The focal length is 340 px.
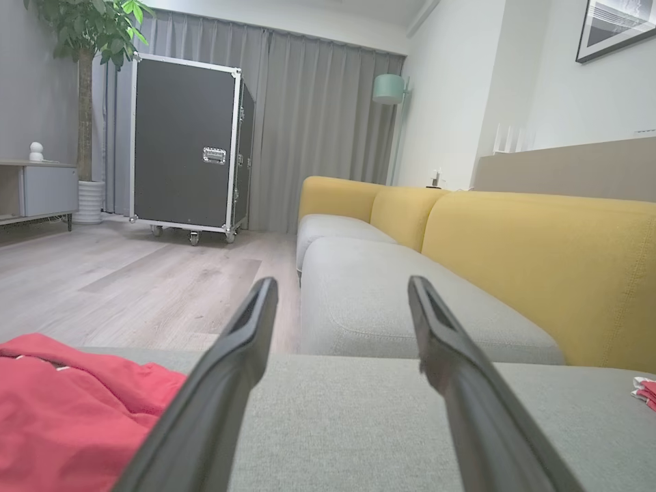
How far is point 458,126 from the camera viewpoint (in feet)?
7.066

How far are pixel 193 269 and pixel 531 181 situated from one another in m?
1.825

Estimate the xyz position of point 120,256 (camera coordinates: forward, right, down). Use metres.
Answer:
(2.076, -1.270, 0.066)

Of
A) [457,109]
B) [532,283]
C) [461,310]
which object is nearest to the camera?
[461,310]

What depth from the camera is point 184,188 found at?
8.176ft

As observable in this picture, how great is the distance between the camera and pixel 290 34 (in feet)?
11.325

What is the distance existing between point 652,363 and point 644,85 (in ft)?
3.829

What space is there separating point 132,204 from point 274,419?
2.583 metres

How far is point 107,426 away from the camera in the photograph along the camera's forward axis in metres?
0.230

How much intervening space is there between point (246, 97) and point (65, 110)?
60.64 inches

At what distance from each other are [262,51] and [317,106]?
29.67 inches

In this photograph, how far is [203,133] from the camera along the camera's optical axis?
2440 millimetres

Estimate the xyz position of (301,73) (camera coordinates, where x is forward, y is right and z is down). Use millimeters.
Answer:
(3528, -274, -1784)

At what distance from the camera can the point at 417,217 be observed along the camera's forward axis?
5.917 ft

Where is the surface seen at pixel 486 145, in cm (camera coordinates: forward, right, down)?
(189.7, 90.8, -57.5)

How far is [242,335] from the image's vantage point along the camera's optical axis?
7.9cm

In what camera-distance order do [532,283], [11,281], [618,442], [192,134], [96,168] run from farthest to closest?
[96,168] > [192,134] > [11,281] > [532,283] > [618,442]

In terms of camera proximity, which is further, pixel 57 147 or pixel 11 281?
pixel 57 147

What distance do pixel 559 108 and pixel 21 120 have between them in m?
3.422

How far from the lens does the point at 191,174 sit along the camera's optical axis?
2.480m

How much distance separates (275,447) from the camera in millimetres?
278

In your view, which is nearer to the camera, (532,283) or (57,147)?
(532,283)

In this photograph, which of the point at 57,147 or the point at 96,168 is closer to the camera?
the point at 57,147
